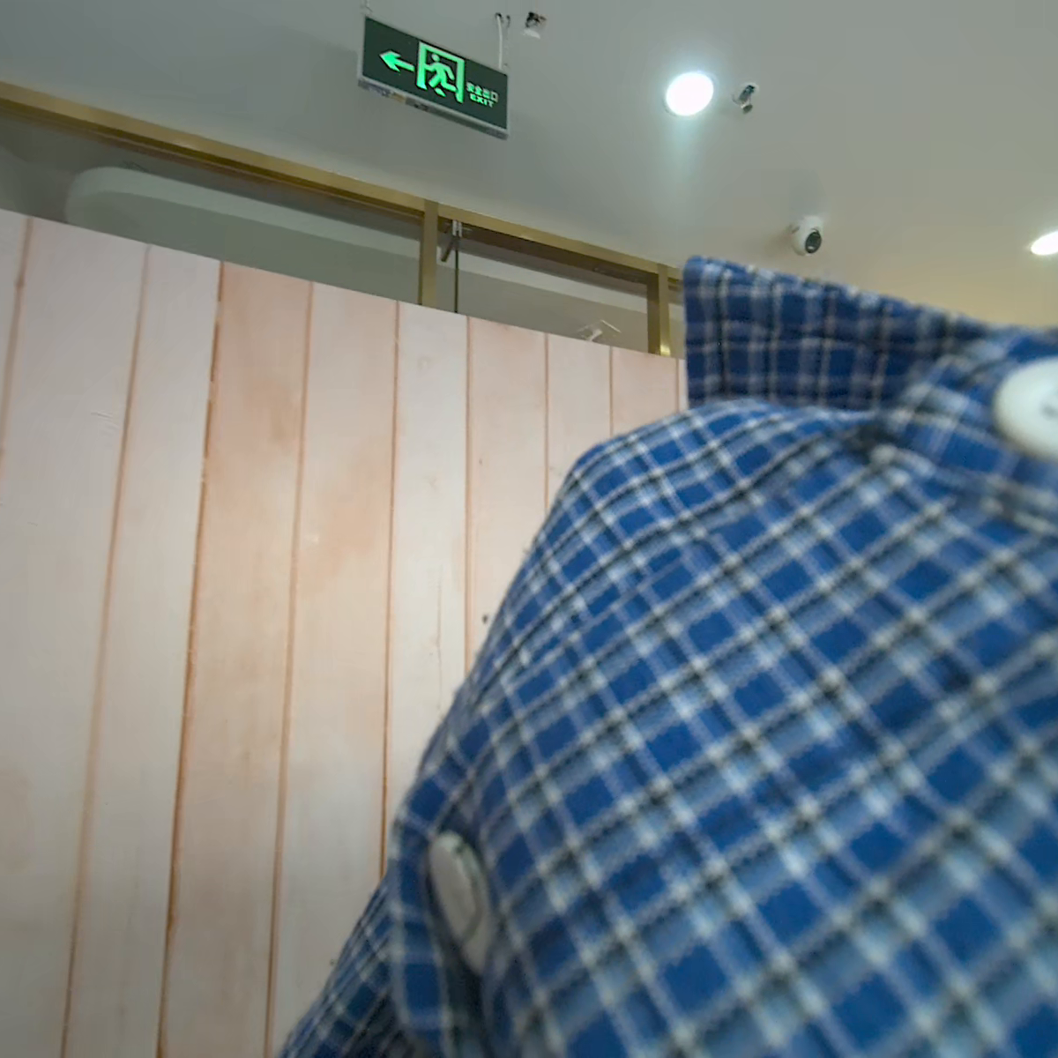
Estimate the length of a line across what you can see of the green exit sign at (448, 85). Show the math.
Physical size ≈ 35.0 cm
Opposite edges: (361, 50), (505, 108)
Size in pixels = sqrt((505 - 361)^2 + (108 - 50)^2) = 155 px
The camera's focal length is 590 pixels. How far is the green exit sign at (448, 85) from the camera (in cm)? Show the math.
Depth = focal length * physical size / size in pixels = 590 * 35.0 / 155 = 133.2 cm
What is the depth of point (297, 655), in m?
0.44
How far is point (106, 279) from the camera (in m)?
0.42
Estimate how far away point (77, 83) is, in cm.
167.5
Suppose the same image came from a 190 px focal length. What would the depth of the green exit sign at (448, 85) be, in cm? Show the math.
Depth = focal length * physical size / size in pixels = 190 * 35.0 / 155 = 42.9 cm
